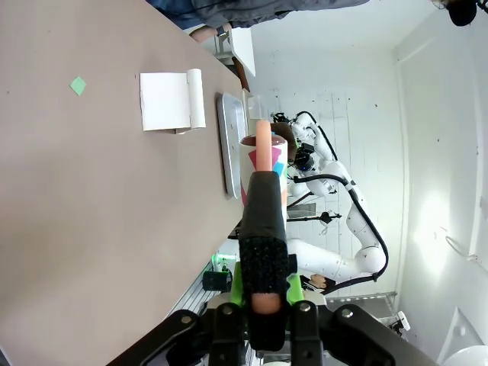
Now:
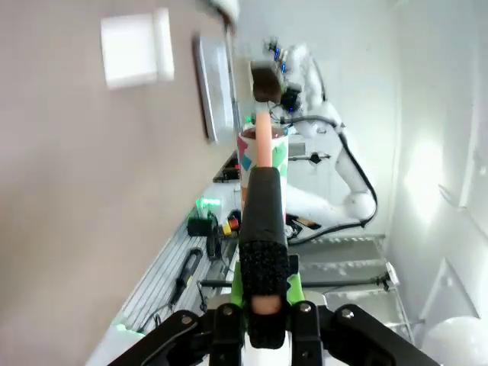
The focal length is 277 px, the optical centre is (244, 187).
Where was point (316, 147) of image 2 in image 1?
[327, 207]
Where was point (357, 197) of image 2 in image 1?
[369, 252]
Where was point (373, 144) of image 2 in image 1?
[382, 203]
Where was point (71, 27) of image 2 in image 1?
[115, 71]
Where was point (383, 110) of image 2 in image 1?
[391, 168]
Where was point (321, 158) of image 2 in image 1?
[332, 218]
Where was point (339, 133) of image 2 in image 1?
[350, 190]
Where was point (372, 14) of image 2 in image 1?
[377, 73]
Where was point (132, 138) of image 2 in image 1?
[162, 183]
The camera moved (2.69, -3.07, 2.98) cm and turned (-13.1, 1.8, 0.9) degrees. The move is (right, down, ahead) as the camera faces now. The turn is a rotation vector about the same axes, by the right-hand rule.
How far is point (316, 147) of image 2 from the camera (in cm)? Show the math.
Same point in image 1: (327, 207)
Lens distortion: small
With the camera's turn undone = (327, 207) rotated by (13.1, -1.8, -0.9) degrees = (318, 142)
Parallax in y = 142 - 147 = -5 px, too small to triangulate
Depth by eye ≈ 368.1 cm
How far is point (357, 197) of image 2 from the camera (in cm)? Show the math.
Same point in image 1: (369, 252)
Lens distortion: too large to triangulate
Depth by eye ≈ 102.5 cm
